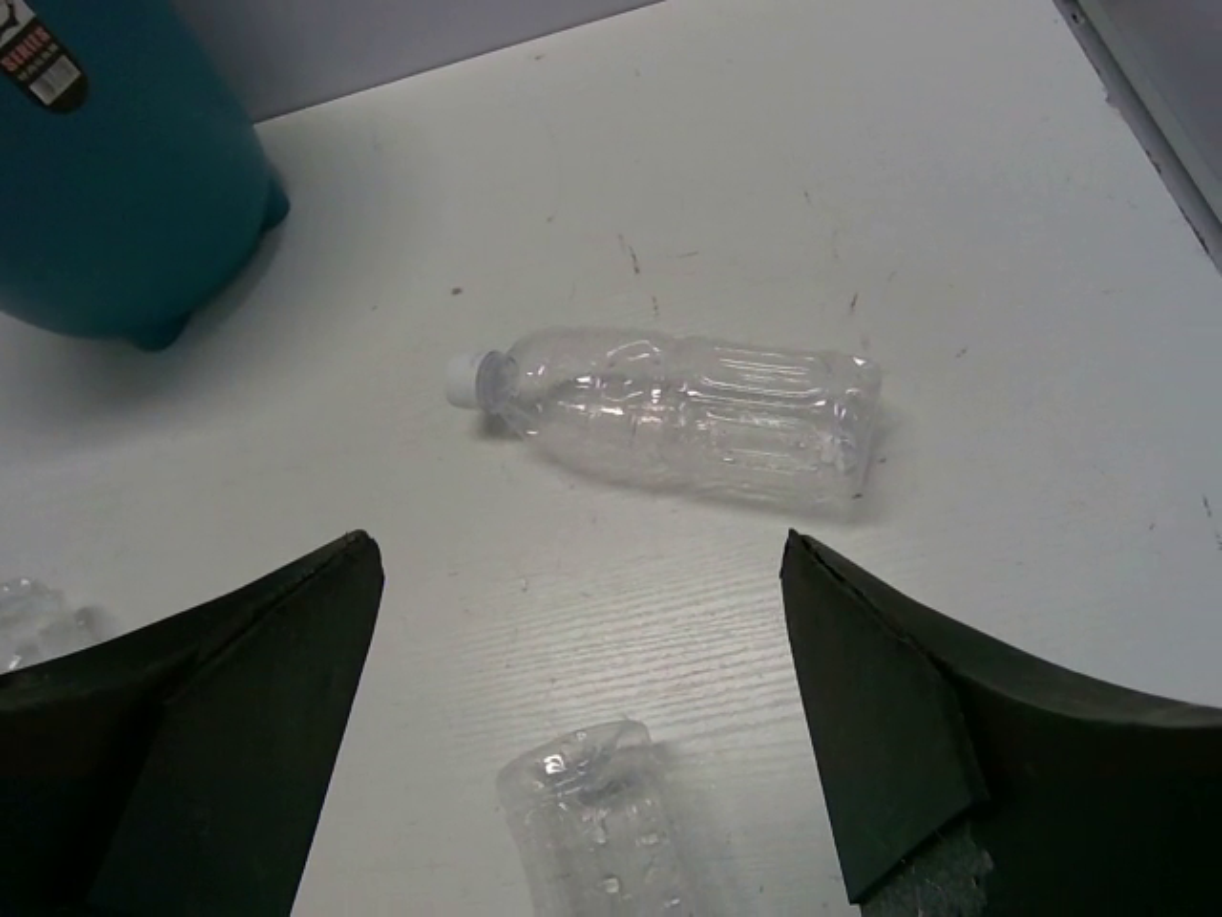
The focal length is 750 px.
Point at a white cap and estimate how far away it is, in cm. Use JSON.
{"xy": [464, 367], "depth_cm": 37.7}
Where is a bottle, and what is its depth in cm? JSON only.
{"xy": [711, 430], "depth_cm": 37.7}
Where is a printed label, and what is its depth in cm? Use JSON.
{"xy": [35, 62], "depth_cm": 34.6}
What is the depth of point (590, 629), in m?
0.353
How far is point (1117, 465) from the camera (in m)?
0.329
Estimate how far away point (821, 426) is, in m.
0.337
